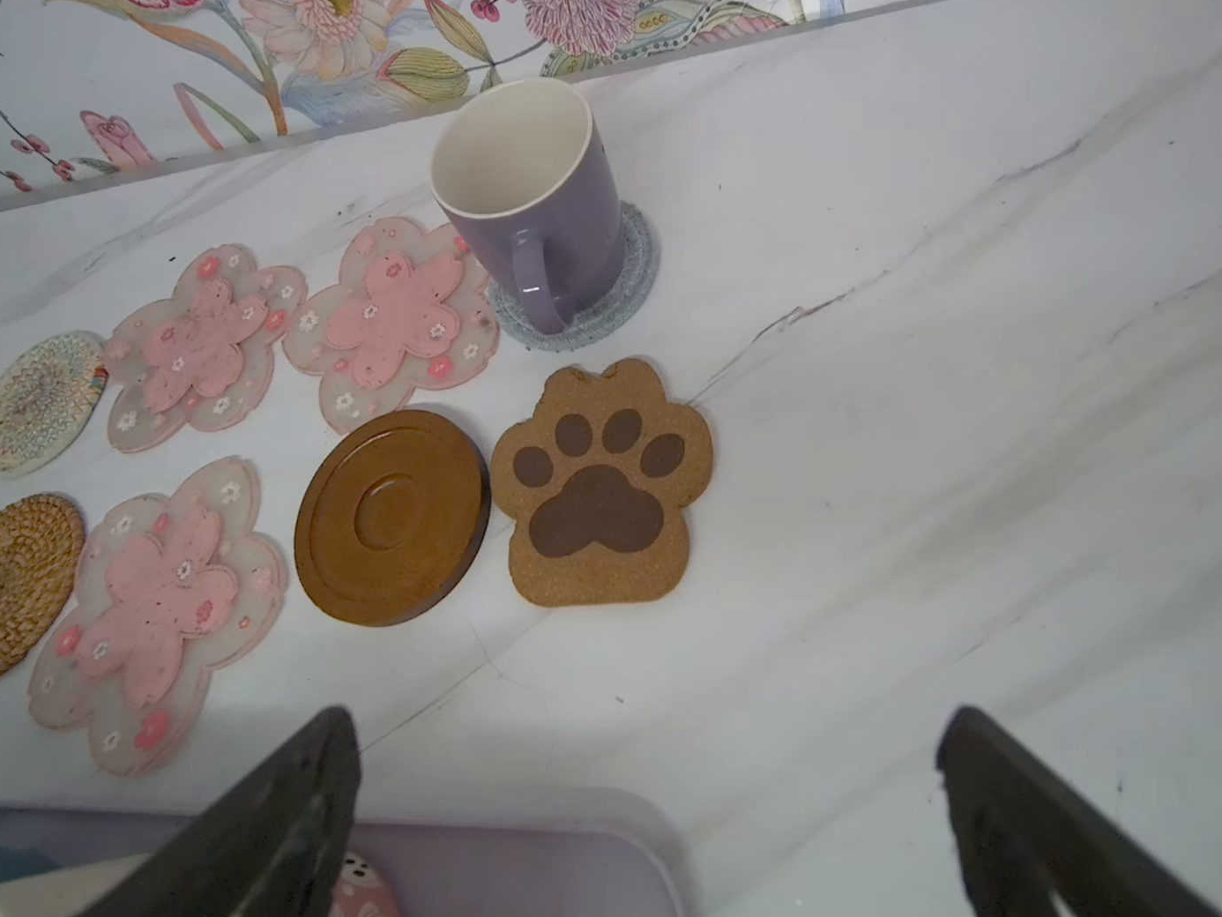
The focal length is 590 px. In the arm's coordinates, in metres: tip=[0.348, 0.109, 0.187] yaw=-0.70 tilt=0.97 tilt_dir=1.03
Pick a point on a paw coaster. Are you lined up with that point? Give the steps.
Paw coaster: pixel (603, 467)
Going straight down, the gripper lands at: (731, 739)
Offset right in the picture ≈ -0.055 m
Offset up in the picture ≈ 0.115 m
Picture right, in the arm's axes = (cos(yaw), sin(yaw)) = (cos(-0.70), sin(-0.70)) = (0.765, -0.644)
Picture up, in the arm's axes = (-sin(yaw), cos(yaw)) = (0.644, 0.765)
Move = offset right · picture right + offset up · picture up = -0.055 · (0.765, -0.644) + 0.115 · (0.644, 0.765) = (0.032, 0.123) m
New position = tip + move = (0.348, 0.109) + (0.032, 0.123) = (0.380, 0.232) m
Length of the move = √(0.032² + 0.123²) = 0.127 m
Lined up (within 0.02 m)? 0.127 ≥ 0.02, so no
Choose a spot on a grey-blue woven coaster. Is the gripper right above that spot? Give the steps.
Grey-blue woven coaster: pixel (597, 320)
Going straight down, the gripper lands at: (731, 739)
Offset right in the picture ≈ -0.060 m
Offset up in the picture ≈ 0.200 m
Picture right, in the arm's axes = (cos(yaw), sin(yaw)) = (cos(-0.70), sin(-0.70)) = (0.765, -0.644)
Picture up, in the arm's axes = (-sin(yaw), cos(yaw)) = (0.644, 0.765)
Move = offset right · picture right + offset up · picture up = -0.060 · (0.765, -0.644) + 0.200 · (0.644, 0.765) = (0.083, 0.192) m
New position = tip + move = (0.348, 0.109) + (0.083, 0.192) = (0.431, 0.301) m
Length of the move = √(0.083² + 0.192²) = 0.209 m
Lined up (within 0.02 m)? 0.209 ≥ 0.02, so no
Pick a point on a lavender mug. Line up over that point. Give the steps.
Lavender mug: pixel (520, 174)
Going straight down, the gripper lands at: (731, 739)
Offset right in the picture ≈ -0.090 m
Offset up in the picture ≈ 0.261 m
Picture right, in the arm's axes = (cos(yaw), sin(yaw)) = (cos(-0.70), sin(-0.70)) = (0.765, -0.644)
Picture up, in the arm's axes = (-sin(yaw), cos(yaw)) = (0.644, 0.765)
Move = offset right · picture right + offset up · picture up = -0.090 · (0.765, -0.644) + 0.261 · (0.644, 0.765) = (0.099, 0.258) m
New position = tip + move = (0.348, 0.109) + (0.099, 0.258) = (0.447, 0.367) m
Length of the move = √(0.099² + 0.258²) = 0.276 m
Lined up already (within 0.02 m)? 0.276 ≥ 0.02, so no
